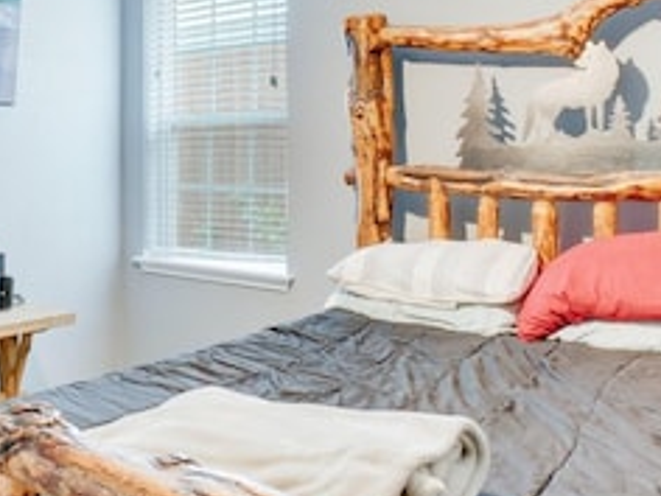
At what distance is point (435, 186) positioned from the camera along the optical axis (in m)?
2.98

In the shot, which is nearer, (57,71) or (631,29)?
(631,29)

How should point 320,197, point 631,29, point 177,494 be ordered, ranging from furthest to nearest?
point 320,197 > point 631,29 > point 177,494

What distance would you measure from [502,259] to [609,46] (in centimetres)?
81

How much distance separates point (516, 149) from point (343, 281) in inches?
27.7

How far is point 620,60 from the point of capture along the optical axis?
9.40ft

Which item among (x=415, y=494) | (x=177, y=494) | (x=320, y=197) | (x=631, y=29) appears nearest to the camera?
(x=177, y=494)

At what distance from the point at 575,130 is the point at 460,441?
1874mm

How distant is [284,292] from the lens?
3.60m

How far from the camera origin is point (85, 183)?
12.6 ft

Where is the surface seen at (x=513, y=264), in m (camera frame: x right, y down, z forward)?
(0.51, 0.04, 2.66)

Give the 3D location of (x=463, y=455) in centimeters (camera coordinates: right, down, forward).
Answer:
(18, 29, 132)

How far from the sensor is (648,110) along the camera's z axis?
2.85 meters

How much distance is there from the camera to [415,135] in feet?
10.6

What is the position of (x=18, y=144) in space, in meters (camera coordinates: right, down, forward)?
(-1.38, -0.45, 3.48)

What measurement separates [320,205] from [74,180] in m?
1.19

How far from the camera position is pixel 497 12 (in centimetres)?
306

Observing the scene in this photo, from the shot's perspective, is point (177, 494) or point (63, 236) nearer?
point (177, 494)

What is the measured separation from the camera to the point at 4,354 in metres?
3.25

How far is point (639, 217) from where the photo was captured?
2872 mm

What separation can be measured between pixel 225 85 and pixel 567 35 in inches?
59.7

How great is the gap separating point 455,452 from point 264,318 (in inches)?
95.8
